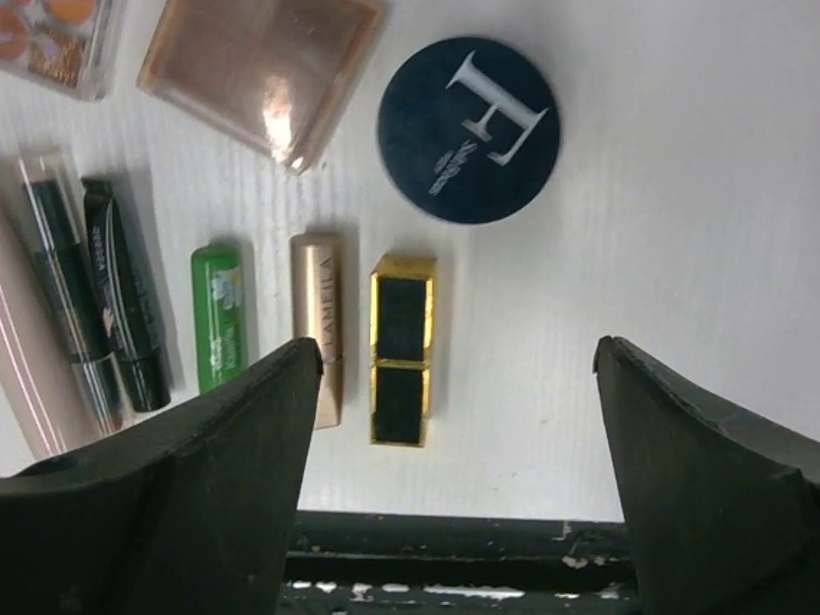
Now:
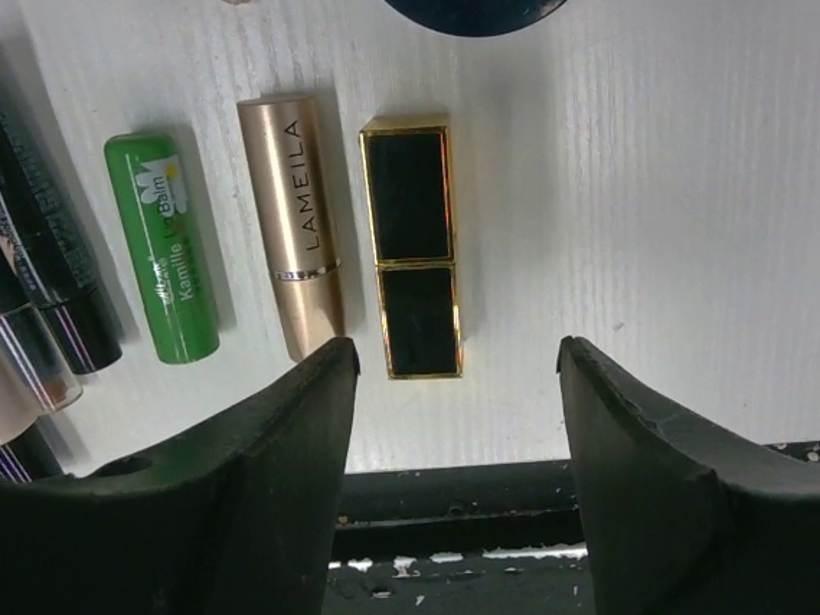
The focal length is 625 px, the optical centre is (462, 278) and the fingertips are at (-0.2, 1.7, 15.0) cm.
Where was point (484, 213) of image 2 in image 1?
[454, 330]
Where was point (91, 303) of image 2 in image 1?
[156, 361]
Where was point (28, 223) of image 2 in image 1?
[126, 302]
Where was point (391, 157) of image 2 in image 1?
[392, 292]
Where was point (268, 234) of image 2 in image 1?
[298, 329]
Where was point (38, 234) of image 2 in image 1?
[131, 309]
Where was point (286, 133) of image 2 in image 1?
[321, 266]
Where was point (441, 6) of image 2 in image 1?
[437, 203]
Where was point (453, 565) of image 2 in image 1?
[400, 595]
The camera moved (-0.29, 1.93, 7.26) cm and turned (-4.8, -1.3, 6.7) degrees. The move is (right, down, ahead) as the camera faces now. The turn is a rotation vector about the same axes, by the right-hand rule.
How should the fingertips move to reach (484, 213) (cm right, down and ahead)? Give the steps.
In image 1: (454, 330)
Lens distortion: small
With the camera's turn undone = (454, 330) rotated by (4.8, 1.3, -6.7) degrees = (471, 277)
Disparity in y = 277 − 213 = 64 px
Pixels from centre = 277 − 278 = -1 px
Depth = (focal length × move down − pixels from centre × move ahead) / disparity = (625 × 1.93 − (-1) × 7.26) / 64 = (1206.25 − (-7.26)) / 64 = 1213.51 / 64 = 19.0 cm
Right of the camera = (x − centre x) × depth / focal length = (484 − 462) × 19.0 / 625 = 0.7 cm
Down from the camera = (y − centre y) × depth / focal length = (213 − 278) × 19.0 / 625 = -2.0 cm
From the fingertips = (right, down, depth) − fingertips = (0.7, -2.0, 19.0) − (-0.2, 1.7, 15.0) = (0.9, -3.7, 4.0) cm
Is that point where the fingertips would close? no
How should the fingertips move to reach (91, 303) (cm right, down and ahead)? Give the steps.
In image 1: (156, 361)
Lens distortion: small
With the camera's turn undone = (156, 361) rotated by (4.8, 1.3, -6.7) degrees = (185, 341)
Disparity in x = 185 − 91 = 94 px
Pixels from centre = 185 − 462 = -277 px
Depth = (focal length × move right − pixels from centre × move ahead) / disparity = (625 × (-0.29) − (-277) × 7.26) / 94 = (-181.25 − (-2011.02)) / 94 = 1829.77 / 94 = 19.5 cm
Right of the camera = (x − centre x) × depth / focal length = (91 − 462) × 19.5 / 625 = -11.6 cm
Down from the camera = (y − centre y) × depth / focal length = (303 − 278) × 19.5 / 625 = 0.8 cm
From the fingertips = (right, down, depth) − fingertips = (-11.6, 0.8, 19.5) − (-0.2, 1.7, 15.0) = (-11.4, -0.9, 4.5) cm
Is that point where the fingertips would close? no
